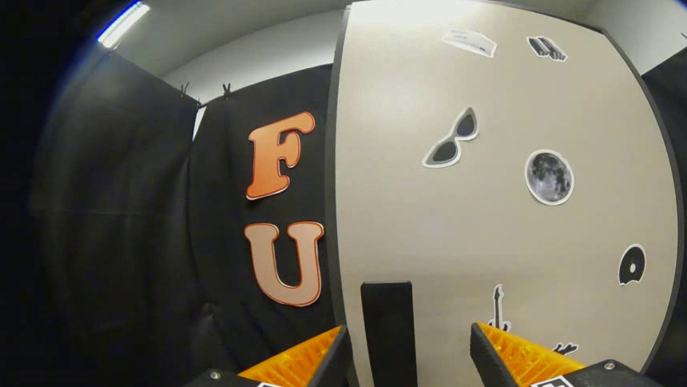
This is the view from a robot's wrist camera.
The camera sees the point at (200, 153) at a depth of 941 millimetres.
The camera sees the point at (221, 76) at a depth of 1466 millimetres.
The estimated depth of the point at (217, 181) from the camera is 907 millimetres.
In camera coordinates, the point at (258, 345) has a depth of 790 millimetres.
